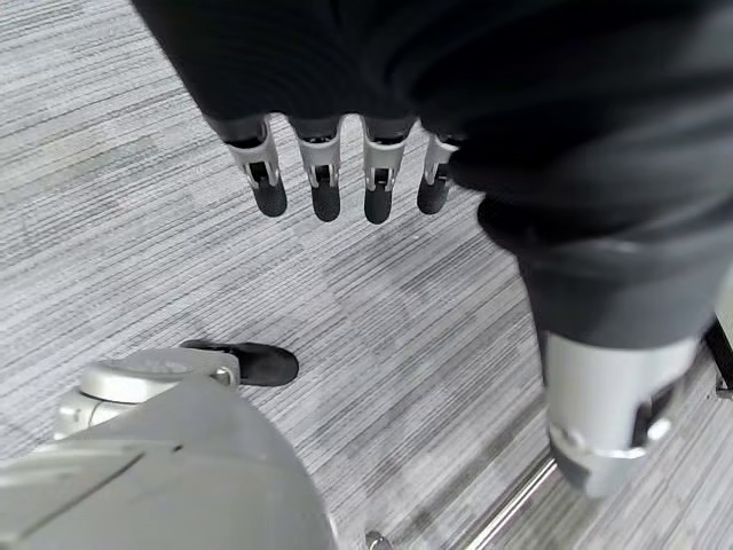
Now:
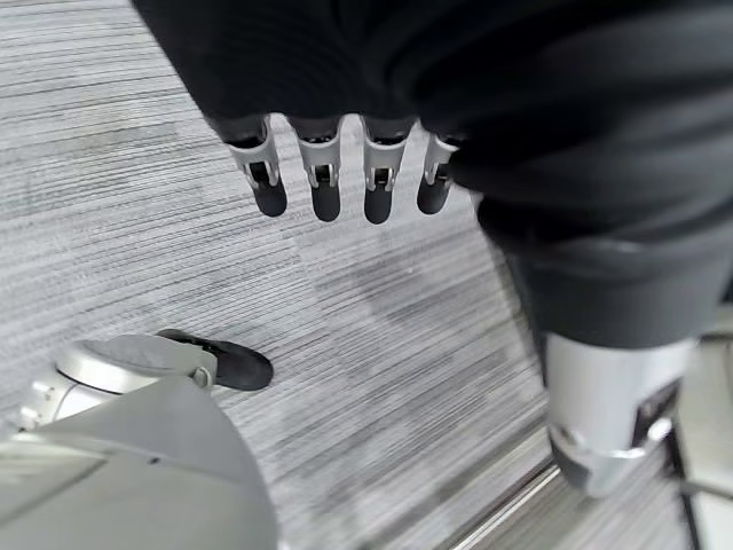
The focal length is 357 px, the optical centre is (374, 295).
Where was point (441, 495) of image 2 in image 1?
[490, 452]
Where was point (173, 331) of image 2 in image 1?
[193, 342]
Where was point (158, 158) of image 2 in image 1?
[142, 175]
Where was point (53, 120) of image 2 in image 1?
[33, 158]
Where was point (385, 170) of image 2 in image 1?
on the gripper
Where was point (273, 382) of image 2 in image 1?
[300, 373]
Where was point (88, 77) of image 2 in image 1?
[58, 107]
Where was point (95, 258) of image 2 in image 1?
[104, 285]
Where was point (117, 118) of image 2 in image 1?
[94, 143]
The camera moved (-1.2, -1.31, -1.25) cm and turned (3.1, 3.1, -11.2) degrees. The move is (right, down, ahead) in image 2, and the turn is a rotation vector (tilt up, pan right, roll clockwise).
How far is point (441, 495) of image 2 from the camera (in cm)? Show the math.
Same point in image 1: (490, 452)
Lens distortion: small
Without the rotation = (490, 452) rotated by (-3.1, -3.1, 11.2) degrees = (437, 491)
Shift in x = 437 - 441 = -4 px, too small to triangulate
Estimated depth ≈ 74.9 cm
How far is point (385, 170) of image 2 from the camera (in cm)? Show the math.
Same point in image 1: it moves with the camera, so can't triangulate
Estimated depth ≈ 14.2 cm
